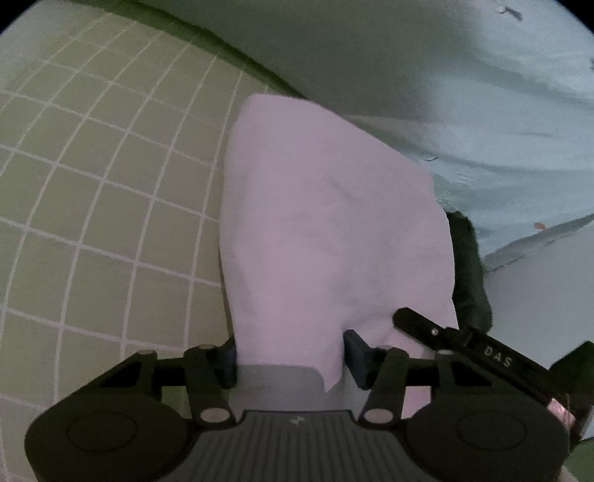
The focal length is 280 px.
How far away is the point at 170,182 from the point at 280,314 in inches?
4.68

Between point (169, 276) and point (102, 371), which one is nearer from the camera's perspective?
point (102, 371)

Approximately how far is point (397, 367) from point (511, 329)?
27.05 inches

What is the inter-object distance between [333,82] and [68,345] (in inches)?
14.34

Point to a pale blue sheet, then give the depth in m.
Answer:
[482, 111], 0.260 m

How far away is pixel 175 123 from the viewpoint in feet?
0.603

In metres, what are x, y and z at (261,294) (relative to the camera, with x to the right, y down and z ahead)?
(-0.017, 0.012, 0.135)

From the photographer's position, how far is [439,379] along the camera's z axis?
3.00 inches

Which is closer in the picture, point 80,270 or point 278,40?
point 80,270

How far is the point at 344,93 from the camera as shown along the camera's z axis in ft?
0.978

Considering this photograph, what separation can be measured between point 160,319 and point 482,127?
429mm

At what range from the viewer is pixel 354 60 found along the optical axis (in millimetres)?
247

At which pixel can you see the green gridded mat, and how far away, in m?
(92, 222), 0.126 m

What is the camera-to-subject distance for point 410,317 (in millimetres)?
186

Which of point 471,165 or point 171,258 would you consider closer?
point 171,258

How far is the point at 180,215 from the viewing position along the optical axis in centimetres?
16.9

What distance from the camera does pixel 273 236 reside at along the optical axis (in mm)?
147

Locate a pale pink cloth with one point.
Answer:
(326, 222)

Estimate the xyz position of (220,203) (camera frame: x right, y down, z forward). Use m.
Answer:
(-0.056, -0.049, 0.196)

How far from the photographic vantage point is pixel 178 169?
176mm
